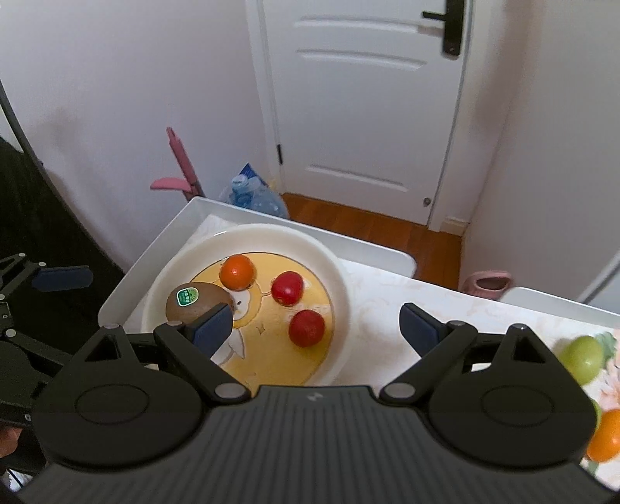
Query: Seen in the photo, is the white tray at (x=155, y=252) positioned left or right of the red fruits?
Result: left
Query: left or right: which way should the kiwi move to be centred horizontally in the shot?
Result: right
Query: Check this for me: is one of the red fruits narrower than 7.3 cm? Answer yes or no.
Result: yes
